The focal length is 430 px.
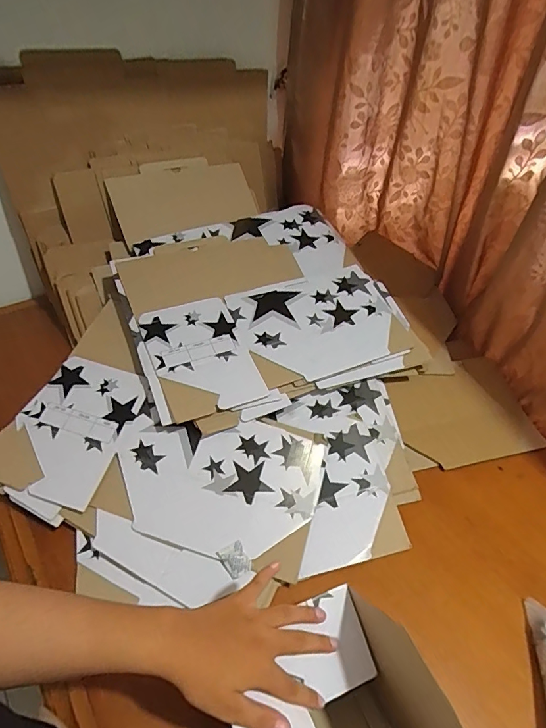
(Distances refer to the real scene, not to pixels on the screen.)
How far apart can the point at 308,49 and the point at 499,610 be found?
1.007m

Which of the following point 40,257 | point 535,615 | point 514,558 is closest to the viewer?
point 535,615

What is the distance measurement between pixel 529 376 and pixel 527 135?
0.380 meters

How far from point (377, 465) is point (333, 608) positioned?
236 millimetres

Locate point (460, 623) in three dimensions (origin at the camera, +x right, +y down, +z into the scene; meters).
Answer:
(0.230, 0.317, 0.532)

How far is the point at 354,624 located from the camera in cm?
43.3

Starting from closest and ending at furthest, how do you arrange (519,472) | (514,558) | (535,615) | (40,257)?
(535,615) → (514,558) → (519,472) → (40,257)

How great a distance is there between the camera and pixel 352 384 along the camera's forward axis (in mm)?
706

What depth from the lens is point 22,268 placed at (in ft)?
3.340

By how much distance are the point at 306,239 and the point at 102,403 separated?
1.701 feet

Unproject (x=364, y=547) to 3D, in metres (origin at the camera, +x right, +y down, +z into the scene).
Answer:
(0.121, 0.242, 0.571)

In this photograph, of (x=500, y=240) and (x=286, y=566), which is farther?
(x=500, y=240)

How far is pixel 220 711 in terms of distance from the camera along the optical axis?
13.72 inches

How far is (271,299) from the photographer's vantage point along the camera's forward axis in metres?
0.753

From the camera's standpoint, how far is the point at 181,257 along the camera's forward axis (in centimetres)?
79.3

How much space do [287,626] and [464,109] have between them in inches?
31.75

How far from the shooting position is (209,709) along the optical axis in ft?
1.134

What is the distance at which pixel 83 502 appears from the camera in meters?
0.559

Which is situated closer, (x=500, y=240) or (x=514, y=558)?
(x=514, y=558)

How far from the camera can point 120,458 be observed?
0.593 metres

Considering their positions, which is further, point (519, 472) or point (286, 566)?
point (519, 472)

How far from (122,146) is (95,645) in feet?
2.751

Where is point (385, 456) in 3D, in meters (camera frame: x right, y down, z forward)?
(0.169, 0.139, 0.652)
